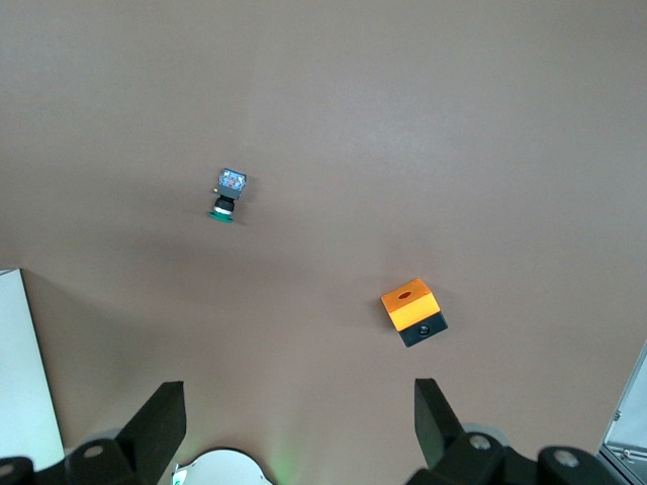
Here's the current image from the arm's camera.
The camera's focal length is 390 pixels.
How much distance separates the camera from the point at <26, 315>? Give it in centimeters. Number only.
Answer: 62.8
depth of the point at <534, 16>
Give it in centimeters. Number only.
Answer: 56.8
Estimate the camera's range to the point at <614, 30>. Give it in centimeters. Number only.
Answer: 57.5
